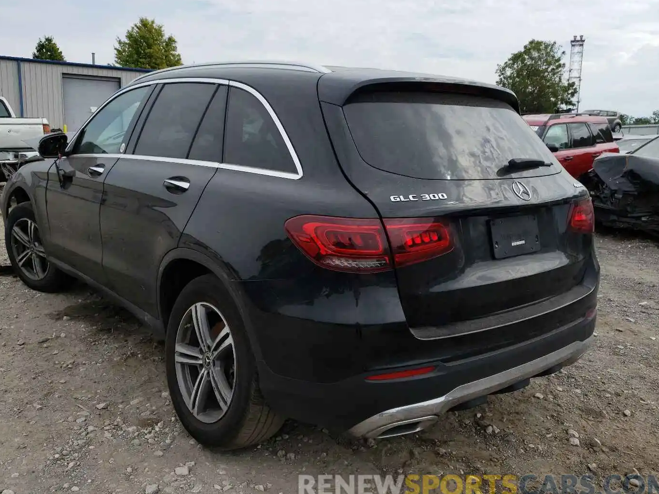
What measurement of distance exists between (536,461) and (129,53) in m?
44.3

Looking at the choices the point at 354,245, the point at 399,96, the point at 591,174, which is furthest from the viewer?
the point at 591,174

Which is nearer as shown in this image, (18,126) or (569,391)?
(569,391)

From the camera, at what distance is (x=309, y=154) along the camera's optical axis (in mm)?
2309

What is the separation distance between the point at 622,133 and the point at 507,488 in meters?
30.6

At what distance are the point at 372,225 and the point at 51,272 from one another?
358 centimetres

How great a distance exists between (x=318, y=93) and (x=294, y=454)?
66.5 inches

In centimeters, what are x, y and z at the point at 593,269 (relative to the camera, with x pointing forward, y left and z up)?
(293, -131, -11)

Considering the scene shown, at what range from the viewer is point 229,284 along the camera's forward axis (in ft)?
7.83

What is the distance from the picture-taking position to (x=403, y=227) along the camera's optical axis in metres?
2.12

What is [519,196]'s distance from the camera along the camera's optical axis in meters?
2.48

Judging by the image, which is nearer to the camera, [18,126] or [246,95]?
[246,95]

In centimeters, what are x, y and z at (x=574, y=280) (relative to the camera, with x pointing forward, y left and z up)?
(277, -115, -16)

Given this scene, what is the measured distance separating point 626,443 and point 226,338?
2.08 metres

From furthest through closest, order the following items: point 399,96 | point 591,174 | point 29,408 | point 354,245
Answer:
point 591,174
point 29,408
point 399,96
point 354,245

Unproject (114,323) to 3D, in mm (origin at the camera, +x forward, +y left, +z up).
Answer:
(4310, 1618, -577)

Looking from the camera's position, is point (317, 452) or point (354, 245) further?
point (317, 452)

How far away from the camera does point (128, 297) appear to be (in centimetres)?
336

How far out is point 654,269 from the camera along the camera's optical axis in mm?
6465

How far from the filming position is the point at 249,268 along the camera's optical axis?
2.30 metres

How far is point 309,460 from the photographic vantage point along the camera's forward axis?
108 inches

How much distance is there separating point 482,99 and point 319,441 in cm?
186

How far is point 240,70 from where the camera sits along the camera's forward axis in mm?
2903
